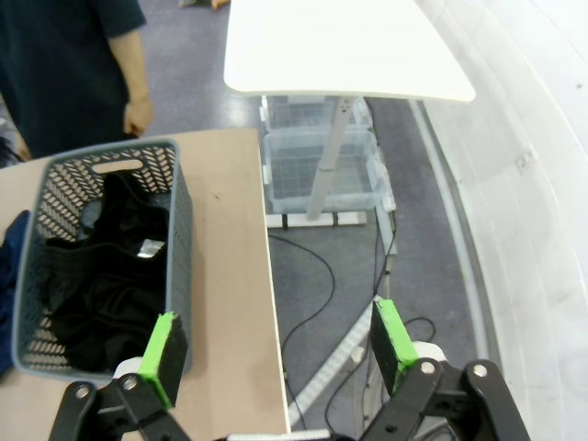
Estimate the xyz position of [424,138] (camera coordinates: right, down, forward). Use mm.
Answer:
(737, -513, 1736)

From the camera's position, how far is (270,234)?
1.445 m

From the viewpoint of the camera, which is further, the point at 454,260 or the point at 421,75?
the point at 454,260

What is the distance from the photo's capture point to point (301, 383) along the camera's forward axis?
3.955 ft

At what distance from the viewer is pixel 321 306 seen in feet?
4.373

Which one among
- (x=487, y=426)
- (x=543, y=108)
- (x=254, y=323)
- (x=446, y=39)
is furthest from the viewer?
(x=446, y=39)

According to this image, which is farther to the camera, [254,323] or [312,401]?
[312,401]

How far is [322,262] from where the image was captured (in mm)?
1409

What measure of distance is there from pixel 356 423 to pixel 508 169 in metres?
1.177

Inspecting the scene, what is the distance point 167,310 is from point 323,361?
3.466 ft

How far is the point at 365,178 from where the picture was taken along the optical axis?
158.1 cm

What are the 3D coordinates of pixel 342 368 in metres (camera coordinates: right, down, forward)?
(0.191, 0.553, 1.237)

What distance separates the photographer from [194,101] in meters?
1.736

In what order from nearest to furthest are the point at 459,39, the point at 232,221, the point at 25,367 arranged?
the point at 25,367 → the point at 232,221 → the point at 459,39

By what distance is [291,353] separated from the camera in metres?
1.251

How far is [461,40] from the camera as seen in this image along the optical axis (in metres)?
1.293

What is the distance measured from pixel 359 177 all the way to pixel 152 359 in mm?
1553

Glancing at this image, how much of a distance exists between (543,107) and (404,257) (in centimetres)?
87.7

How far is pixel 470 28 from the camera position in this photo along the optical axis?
1.193m

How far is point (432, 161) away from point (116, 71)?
5.066ft

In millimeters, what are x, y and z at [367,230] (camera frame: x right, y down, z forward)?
(329, 4, 1483)

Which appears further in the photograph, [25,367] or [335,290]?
[335,290]

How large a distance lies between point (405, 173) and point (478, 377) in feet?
5.474
